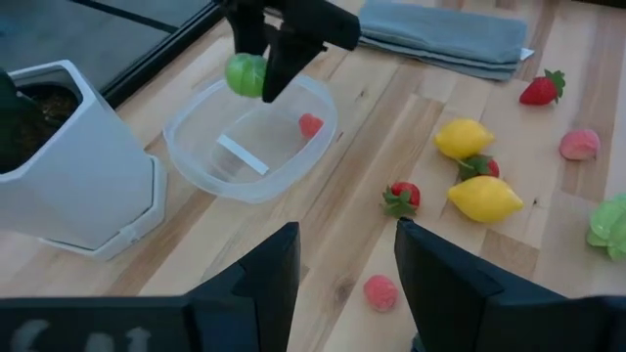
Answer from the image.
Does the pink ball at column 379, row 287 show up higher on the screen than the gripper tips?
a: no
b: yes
a: no
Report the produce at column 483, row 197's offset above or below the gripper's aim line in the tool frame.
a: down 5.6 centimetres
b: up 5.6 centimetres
a: down 5.6 centimetres
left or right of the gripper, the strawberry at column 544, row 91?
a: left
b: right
b: right
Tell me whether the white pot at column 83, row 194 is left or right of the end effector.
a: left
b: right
a: left
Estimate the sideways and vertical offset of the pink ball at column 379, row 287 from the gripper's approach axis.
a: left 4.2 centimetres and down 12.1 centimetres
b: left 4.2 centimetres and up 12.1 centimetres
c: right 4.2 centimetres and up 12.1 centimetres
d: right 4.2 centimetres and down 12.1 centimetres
d: right 4.2 centimetres and down 12.1 centimetres
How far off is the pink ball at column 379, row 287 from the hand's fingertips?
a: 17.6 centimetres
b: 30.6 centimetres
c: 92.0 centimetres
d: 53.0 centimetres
a: 17.6 centimetres
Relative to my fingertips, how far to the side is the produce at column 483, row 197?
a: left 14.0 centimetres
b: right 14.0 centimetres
b: right 14.0 centimetres
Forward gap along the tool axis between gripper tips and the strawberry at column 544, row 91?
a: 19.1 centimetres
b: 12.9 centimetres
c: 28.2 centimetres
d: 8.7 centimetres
c: 28.2 centimetres
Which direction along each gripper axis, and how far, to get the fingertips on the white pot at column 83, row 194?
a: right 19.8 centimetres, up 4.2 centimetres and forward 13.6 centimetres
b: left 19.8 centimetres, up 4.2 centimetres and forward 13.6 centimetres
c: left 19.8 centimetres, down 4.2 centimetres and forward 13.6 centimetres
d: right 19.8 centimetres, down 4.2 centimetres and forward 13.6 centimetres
c: left 19.8 centimetres, down 4.2 centimetres and forward 13.6 centimetres
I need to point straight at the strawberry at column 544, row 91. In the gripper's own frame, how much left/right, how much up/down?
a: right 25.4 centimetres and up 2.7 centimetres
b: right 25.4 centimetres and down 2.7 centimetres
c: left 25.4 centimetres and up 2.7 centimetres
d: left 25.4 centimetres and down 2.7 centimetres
a: right 25.4 centimetres and up 2.7 centimetres
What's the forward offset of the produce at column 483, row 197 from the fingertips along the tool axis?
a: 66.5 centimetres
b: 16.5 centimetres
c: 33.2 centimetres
b: 16.5 centimetres
